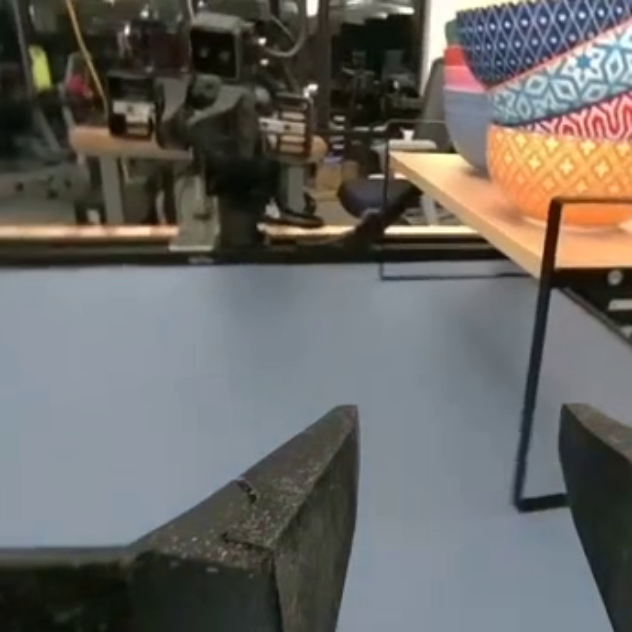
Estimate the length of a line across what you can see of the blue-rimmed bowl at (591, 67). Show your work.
Physical size ≈ 2.9 cm
Opposite edges: (581, 46), (607, 97)
Size in pixels = √((607 - 581)² + (97 - 46)²) = 57 px
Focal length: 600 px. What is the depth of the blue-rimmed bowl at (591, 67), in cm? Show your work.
Depth = focal length · physical size / size in pixels = 600 · 2.9 / 57 = 30.5 cm
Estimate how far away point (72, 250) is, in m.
0.667
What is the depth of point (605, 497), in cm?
8.7
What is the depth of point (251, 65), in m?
0.535
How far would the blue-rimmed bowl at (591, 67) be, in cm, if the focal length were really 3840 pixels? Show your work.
Depth = focal length · physical size / size in pixels = 3840 · 2.9 / 57 = 195.4 cm
